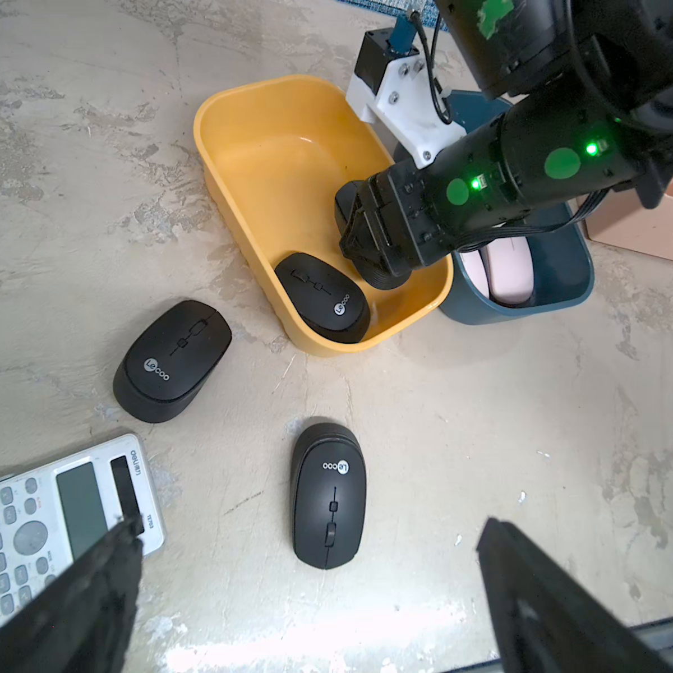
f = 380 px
<question>Does the end effector have to travel left to line up with the pale pink mice at 507,273?</question>
<answer>No</answer>
<question>Estimate depth: the pale pink mice at 507,273. In mm, please.</question>
<answer>393 mm</answer>
